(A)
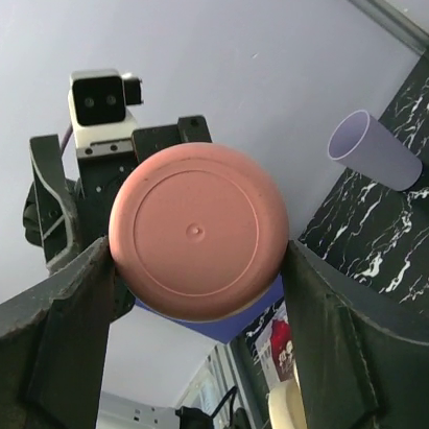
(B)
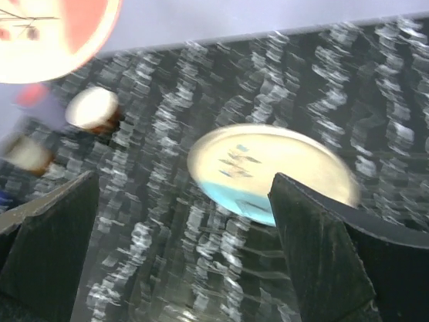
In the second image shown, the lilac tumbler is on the left.
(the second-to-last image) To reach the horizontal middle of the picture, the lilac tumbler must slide left.
